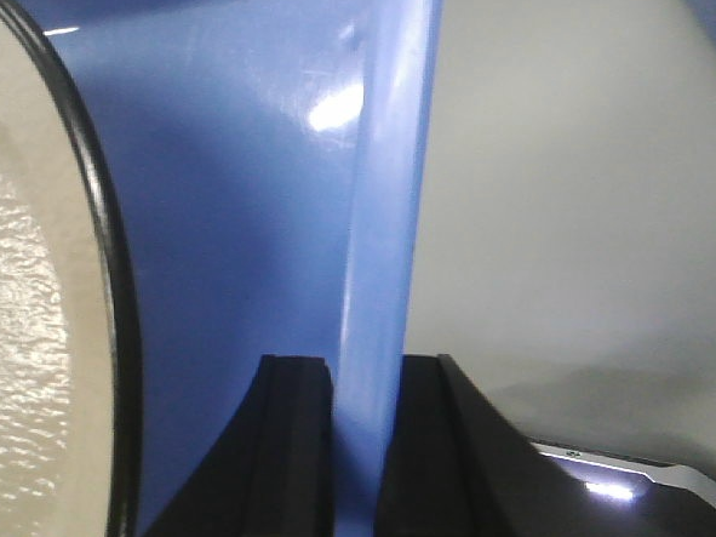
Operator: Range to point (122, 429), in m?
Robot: 0.102
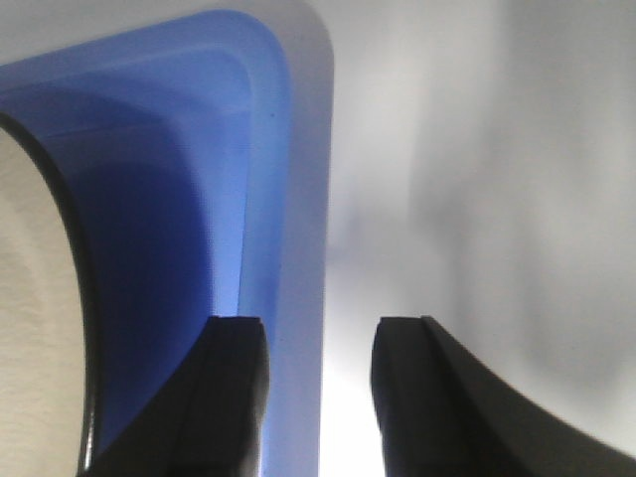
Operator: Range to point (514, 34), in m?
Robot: 0.164
